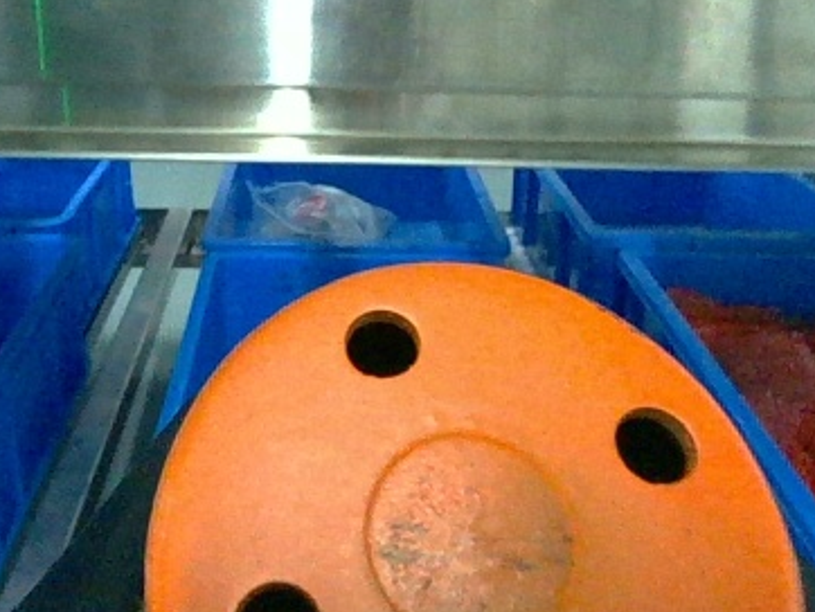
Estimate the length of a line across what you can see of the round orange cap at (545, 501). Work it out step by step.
Actual size ≈ 4.5 cm
Edges: (158, 501), (773, 501)
Size in the image = 773 - 158 = 615 px
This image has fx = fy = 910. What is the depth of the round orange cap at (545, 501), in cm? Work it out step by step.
Depth = focal length × actual size / size in the image = 910 × 4.5 / 615 = 6.7 cm
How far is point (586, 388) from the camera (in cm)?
6.7
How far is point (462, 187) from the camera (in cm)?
124.3
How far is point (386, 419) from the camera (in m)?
0.067
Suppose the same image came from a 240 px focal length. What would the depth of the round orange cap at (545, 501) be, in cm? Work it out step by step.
Depth = focal length × actual size / size in the image = 240 × 4.5 / 615 = 1.8 cm
